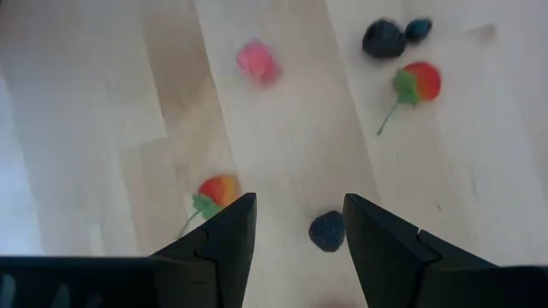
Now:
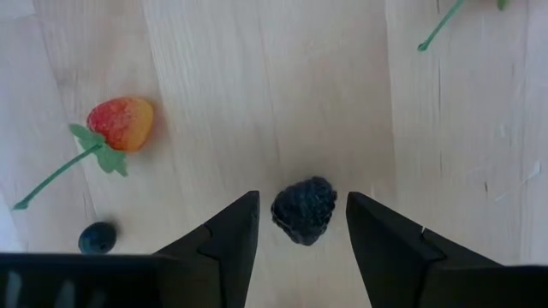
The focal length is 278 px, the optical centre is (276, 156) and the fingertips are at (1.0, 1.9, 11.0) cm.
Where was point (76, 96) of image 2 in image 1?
[187, 177]
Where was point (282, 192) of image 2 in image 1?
[313, 222]
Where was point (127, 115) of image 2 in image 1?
[222, 185]
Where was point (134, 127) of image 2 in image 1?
[226, 191]
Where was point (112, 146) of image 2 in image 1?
[216, 203]
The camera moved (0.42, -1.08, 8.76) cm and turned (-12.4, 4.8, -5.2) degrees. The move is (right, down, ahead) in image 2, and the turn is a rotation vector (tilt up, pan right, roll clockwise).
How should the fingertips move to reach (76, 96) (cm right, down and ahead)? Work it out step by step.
Same point in image 1: (187, 177)
Lens distortion: small
Without the rotation = (187, 177) rotated by (12.4, -4.8, 5.2) degrees = (161, 107)
Disparity in x = 161 - 76 = 85 px
Pixels from centre = 161 - 276 = -115 px
Depth = (focal length * move right - pixels from centre * move ahead) / disparity = (278 * 0.42 - (-115) * 8.76) / 85 = (116.76 - (-1007.4)) / 85 = 1124.16 / 85 = 13.2 cm
Right of the camera = (x - centre x) * depth / focal length = (76 - 276) * 13.2 / 278 = -9.5 cm
Down from the camera = (y - centre y) * depth / focal length = (96 - 156) * 13.2 / 278 = -2.8 cm
From the fingertips = (right, down, depth) - fingertips = (-9.5, -2.8, 13.2) - (1.0, 1.9, 11.0) = (-10.5, -4.7, 2.2) cm
If I closed now, would that point be between the fingertips? no
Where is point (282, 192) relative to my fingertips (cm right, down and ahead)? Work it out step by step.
Same point in image 1: (313, 222)
Lens distortion: small
Without the rotation = (313, 222) rotated by (12.4, -4.8, 5.2) degrees = (286, 162)
Disparity in y = 162 - 192 = -30 px
Pixels from centre = 162 - 156 = 6 px
Depth = (focal length * move down - pixels from centre * move ahead) / disparity = (278 * (-1.08) - 6 * 8.76) / (-30) = (-300.24 - 52.56) / (-30) = -352.8 / (-30) = 11.8 cm
Right of the camera = (x - centre x) * depth / focal length = (282 - 276) * 11.8 / 278 = 0.3 cm
Down from the camera = (y - centre y) * depth / focal length = (192 - 156) * 11.8 / 278 = 1.5 cm
From the fingertips = (right, down, depth) - fingertips = (0.3, 1.5, 11.8) - (1.0, 1.9, 11.0) = (-0.7, -0.4, 0.8) cm
If I closed now, would that point be between the fingertips? maybe
